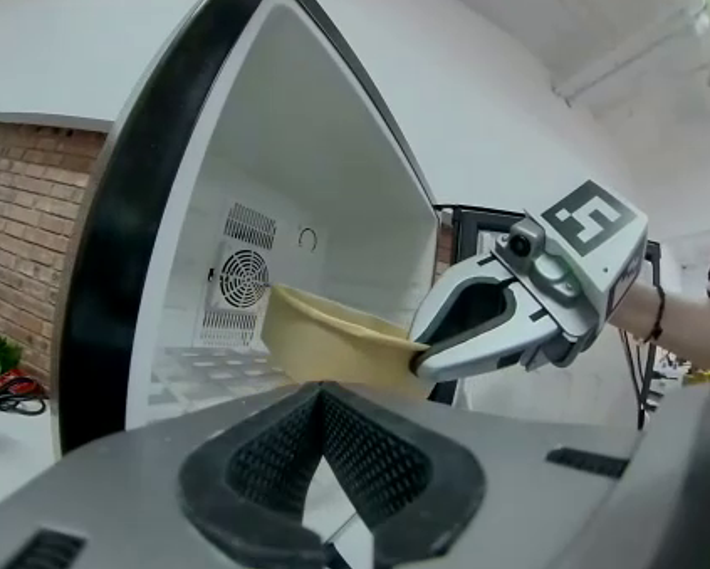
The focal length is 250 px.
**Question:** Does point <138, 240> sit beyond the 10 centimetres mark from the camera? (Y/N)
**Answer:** N

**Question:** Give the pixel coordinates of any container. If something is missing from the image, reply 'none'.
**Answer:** <331, 343>

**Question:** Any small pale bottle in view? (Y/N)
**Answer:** N

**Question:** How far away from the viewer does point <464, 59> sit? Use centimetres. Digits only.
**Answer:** 96.4

